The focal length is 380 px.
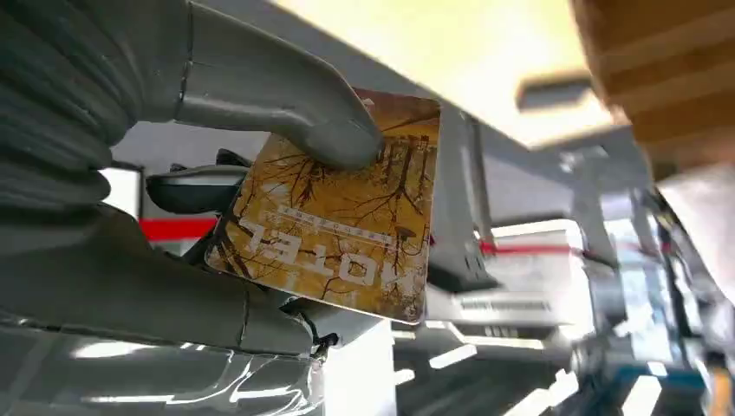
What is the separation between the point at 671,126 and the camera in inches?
7.19

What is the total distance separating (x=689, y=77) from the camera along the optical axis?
156 mm

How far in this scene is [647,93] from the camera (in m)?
0.164

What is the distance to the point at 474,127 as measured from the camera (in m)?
2.220

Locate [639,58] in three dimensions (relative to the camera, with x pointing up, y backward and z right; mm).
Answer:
(66, -160, 117)

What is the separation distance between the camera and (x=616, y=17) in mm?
152

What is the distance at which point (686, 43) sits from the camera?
15.2 centimetres

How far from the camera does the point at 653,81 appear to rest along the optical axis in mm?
161

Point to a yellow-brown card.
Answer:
(347,217)

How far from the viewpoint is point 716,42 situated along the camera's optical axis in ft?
0.496

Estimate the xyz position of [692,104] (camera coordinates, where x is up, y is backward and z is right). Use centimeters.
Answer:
(5.1, -17.8, 15.6)
